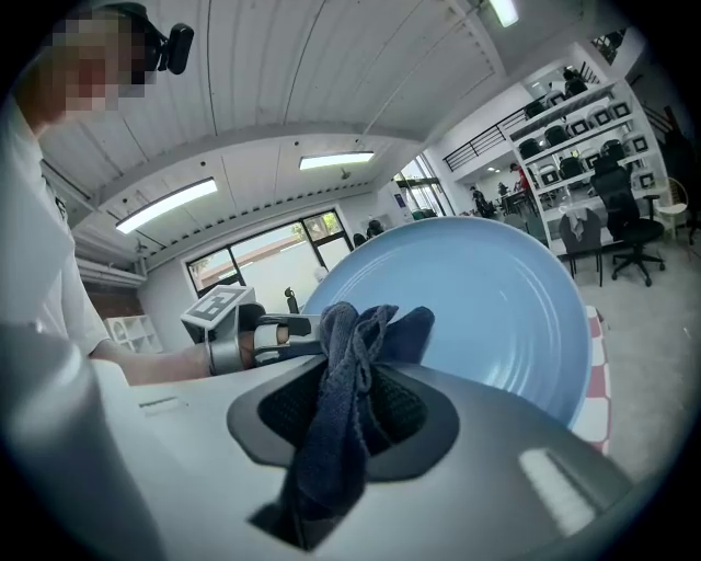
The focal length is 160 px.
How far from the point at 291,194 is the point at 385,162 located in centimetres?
225.7

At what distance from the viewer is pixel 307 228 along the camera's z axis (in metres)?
3.719

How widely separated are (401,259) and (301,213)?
3732 millimetres

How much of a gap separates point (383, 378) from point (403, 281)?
0.119 m

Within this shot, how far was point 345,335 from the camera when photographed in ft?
0.315

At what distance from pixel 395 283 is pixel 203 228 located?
12.163ft

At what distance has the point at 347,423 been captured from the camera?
7.9 cm

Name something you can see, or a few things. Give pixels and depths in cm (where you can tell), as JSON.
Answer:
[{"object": "plate", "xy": [493, 312]}, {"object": "cloth", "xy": [344, 400], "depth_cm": 8.2}]

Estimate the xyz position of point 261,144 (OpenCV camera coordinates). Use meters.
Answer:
(-0.913, -1.404, 1.381)

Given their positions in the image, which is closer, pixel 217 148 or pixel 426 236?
pixel 426 236

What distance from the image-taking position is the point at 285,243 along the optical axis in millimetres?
3485

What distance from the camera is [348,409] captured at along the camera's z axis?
0.263 feet

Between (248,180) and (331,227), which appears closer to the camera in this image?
(248,180)

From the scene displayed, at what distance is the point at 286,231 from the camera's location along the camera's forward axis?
11.560ft

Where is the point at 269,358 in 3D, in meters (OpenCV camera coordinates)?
(-0.066, 0.072, 0.126)

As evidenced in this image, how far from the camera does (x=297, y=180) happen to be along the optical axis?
275.4 cm

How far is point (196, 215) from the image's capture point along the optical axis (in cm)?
205.2

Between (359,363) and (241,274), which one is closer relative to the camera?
(359,363)
